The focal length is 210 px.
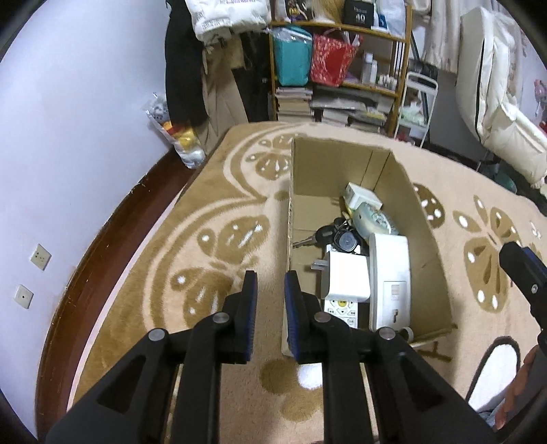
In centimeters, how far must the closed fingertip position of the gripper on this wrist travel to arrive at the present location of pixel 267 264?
14.7

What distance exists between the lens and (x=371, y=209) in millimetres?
236

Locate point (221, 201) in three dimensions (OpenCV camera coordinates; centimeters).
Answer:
(-8.7, -3.8, 36.8)

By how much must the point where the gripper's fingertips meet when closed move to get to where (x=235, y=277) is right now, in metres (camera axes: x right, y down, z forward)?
(-0.046, 0.037, 0.141)

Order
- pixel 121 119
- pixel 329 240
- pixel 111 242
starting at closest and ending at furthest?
1. pixel 329 240
2. pixel 121 119
3. pixel 111 242

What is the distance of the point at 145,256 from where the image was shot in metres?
0.305

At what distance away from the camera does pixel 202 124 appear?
971mm

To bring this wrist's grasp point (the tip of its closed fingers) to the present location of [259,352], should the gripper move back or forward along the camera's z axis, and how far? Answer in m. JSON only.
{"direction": "forward", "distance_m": 0.074}

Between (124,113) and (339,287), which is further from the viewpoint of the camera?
(124,113)

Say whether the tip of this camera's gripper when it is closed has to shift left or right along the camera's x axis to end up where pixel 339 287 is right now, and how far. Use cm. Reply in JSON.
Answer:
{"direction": "right", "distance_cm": 7.0}

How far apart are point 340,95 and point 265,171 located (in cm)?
91.2

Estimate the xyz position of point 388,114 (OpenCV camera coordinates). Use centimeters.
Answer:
(67.4, -62.0, 95.3)

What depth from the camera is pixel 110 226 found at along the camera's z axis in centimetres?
85.0

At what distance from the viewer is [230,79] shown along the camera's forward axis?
0.862 m

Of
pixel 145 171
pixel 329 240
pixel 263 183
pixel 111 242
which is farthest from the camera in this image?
pixel 145 171

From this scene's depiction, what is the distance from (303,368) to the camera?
0.191 metres

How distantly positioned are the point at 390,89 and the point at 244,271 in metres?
1.182

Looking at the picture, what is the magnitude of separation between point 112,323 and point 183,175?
108.5 centimetres

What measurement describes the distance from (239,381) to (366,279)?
18.0 cm

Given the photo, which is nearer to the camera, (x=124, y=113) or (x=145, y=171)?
(x=124, y=113)

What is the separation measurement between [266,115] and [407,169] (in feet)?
3.053

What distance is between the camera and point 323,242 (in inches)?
10.42

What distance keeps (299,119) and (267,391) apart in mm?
1183

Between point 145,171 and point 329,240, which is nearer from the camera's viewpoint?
point 329,240

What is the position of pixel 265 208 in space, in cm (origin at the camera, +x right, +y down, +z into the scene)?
(-0.9, -2.5, 34.6)

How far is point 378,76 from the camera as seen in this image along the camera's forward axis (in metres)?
0.840

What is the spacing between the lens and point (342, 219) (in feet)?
0.899
